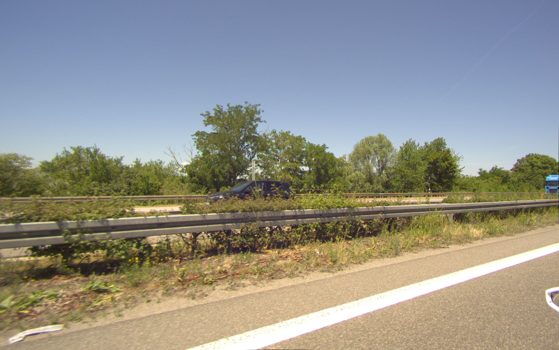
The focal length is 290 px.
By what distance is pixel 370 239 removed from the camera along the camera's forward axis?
6545 millimetres

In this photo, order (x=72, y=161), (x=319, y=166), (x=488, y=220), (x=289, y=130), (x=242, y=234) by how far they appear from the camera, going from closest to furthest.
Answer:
(x=242, y=234) < (x=488, y=220) < (x=72, y=161) < (x=319, y=166) < (x=289, y=130)

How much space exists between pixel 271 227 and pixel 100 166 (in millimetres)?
23545

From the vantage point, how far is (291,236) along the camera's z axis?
650cm

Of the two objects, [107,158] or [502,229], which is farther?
[107,158]

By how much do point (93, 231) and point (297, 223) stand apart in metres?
3.65

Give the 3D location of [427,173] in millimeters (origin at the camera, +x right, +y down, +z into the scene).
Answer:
(27538, -685, 54056)

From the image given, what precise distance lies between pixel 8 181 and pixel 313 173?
27032 mm

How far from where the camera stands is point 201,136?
30454mm

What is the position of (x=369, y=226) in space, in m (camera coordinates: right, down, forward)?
(2.22, 1.20, 7.27)

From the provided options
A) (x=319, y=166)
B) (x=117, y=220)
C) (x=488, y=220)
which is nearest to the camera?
(x=117, y=220)

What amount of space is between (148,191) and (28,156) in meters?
8.85

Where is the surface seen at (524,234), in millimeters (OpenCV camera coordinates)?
(6963, 1569, 8215)

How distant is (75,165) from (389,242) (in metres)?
24.6

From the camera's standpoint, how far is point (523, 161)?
79.1 m

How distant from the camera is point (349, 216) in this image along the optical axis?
681 cm

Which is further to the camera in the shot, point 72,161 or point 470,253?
point 72,161

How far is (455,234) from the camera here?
7.73 meters

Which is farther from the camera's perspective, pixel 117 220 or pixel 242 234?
pixel 242 234

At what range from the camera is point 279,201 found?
21.6 ft

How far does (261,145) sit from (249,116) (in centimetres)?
332

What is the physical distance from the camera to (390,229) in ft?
24.6

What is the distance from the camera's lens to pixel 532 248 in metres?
6.53
